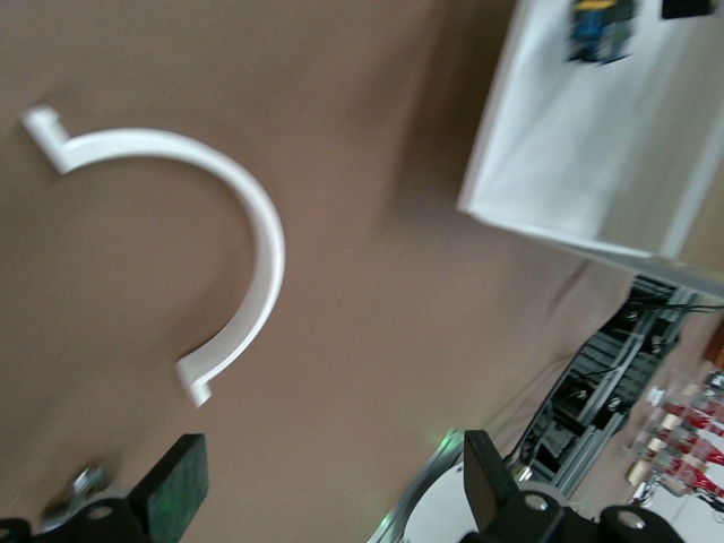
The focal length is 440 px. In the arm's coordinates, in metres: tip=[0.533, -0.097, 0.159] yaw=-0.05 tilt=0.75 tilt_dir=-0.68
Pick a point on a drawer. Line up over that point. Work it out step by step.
Drawer: at (588, 148)
Where the gripper would land: (193, 278)
Offset right in the image ≈ 0.327 m
Offset up in the image ≈ 0.044 m
Image right, in the arm's axes = (cos(yaw), sin(yaw)) = (cos(-0.05), sin(-0.05)) = (0.999, -0.050)
Image up, in the arm's axes = (-sin(yaw), cos(yaw)) = (0.050, 0.999)
Move = offset right * image right + offset up * image up = 0.327 * (0.999, -0.050) + 0.044 * (0.050, 0.999) = (0.329, 0.028) m
Target = tip + move = (0.533, -0.097) + (0.329, 0.028) = (0.862, -0.069) m
Distance to move = sqrt(0.329^2 + 0.028^2) = 0.330 m
Lined up before the move (within 0.02 m)? 0.330 >= 0.02, so no
